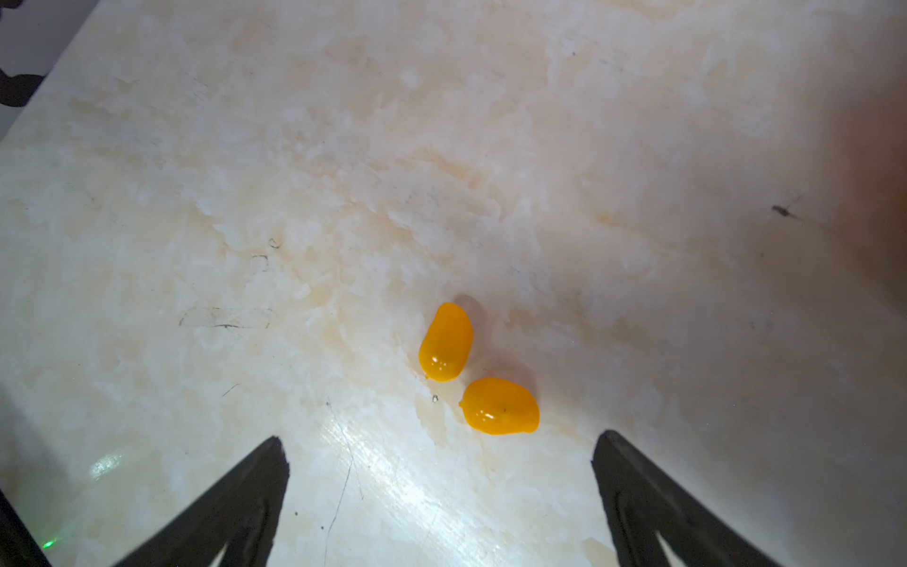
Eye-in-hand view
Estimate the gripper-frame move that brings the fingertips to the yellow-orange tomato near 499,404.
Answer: Right: 2.7 cm, down: 3.7 cm and forward: 5.2 cm
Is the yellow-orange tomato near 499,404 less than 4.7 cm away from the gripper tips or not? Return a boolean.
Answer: False
